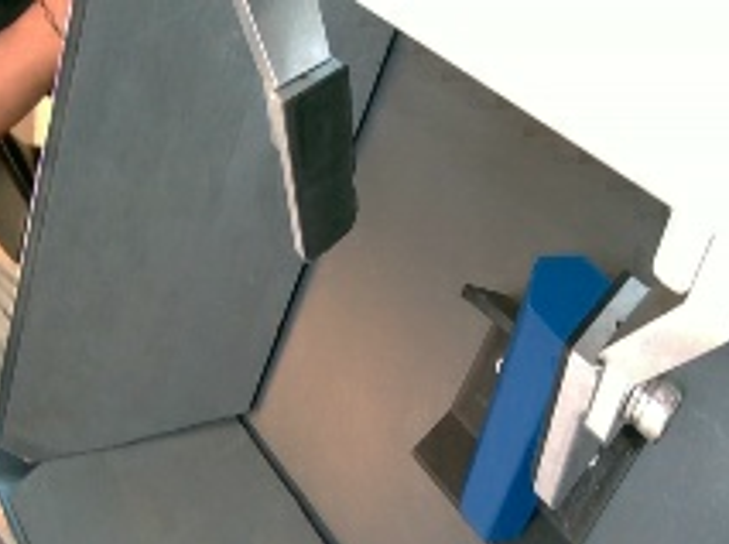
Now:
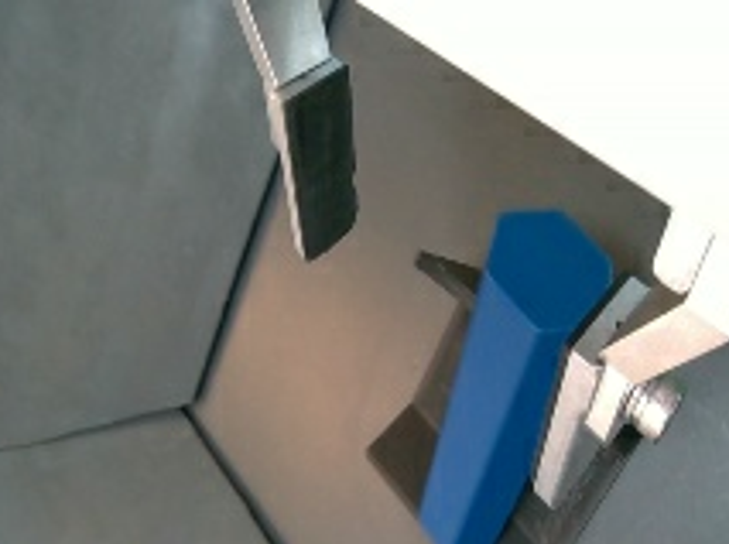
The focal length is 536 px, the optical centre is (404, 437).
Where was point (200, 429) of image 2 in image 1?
[254, 435]
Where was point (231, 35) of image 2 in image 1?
hidden
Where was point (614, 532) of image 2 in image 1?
[626, 517]
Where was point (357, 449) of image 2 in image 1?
[402, 451]
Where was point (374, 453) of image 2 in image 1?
[418, 454]
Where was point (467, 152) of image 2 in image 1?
[498, 197]
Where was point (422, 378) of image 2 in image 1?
[459, 388]
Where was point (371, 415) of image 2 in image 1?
[413, 421]
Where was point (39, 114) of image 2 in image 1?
[129, 165]
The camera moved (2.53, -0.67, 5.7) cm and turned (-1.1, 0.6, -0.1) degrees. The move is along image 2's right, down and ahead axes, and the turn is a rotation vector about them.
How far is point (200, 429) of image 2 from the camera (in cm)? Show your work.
In image 1: (254, 435)
Lens distortion: small
With the camera's turn undone = (254, 435) rotated by (1.1, -0.6, 0.1) degrees = (248, 424)
Shift in x = 248 − 200 = 48 px
Pixels from centre = 248 − 404 = -156 px
Depth = (focal length × move right − pixels from centre × move ahead) ÷ shift = (536 × 2.53 − (-156) × 5.7) ÷ 48 = (1356.08 − (-889.2)) ÷ 48 = 2245.28 ÷ 48 = 46.8 cm
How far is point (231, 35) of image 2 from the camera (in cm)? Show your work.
In image 1: hidden, so can't triangulate
Estimated depth ≈ 35.5 cm
